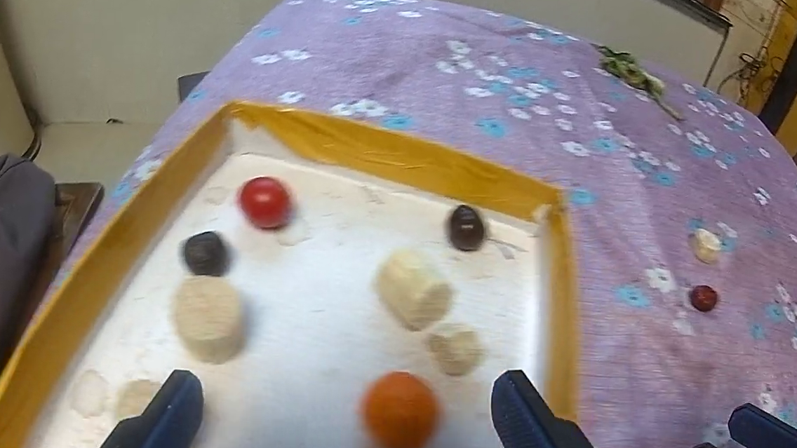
Q: Pick the item nearer the photo's right edge: the dark fruit seen at (463, 228) or the red ball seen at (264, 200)?
a: the red ball
b: the dark fruit
A: b
Q: Two claims: the dark fruit seen at (463, 228) is to the left of the red ball, or the dark fruit seen at (463, 228) is to the right of the red ball, from the camera's view. Which direction appears in the false claim: left or right?
a: right
b: left
A: b
